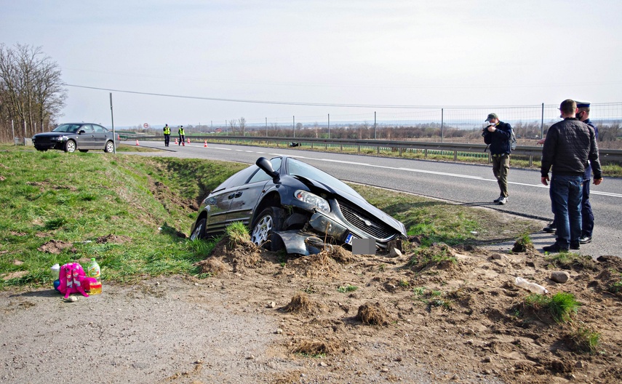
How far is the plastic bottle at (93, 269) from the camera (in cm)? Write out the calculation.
Edge pixels: (94, 258), (94, 278)
Physical size ~ 19.4 cm
Apparent size = 278 - 258 = 20 px
Focal length ~ 500 px
Depth = focal length * physical size / apparent size = 500 * 19.4 / 20 = 485.0 cm
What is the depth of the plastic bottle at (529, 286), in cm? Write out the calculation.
Edge pixels: (514, 279), (548, 293)
Physical size ~ 33.3 cm
Apparent size = sqrt((548 - 514)**2 + (293 - 279)**2) = 37 px
Depth = focal length * physical size / apparent size = 500 * 33.3 / 37 = 450.0 cm
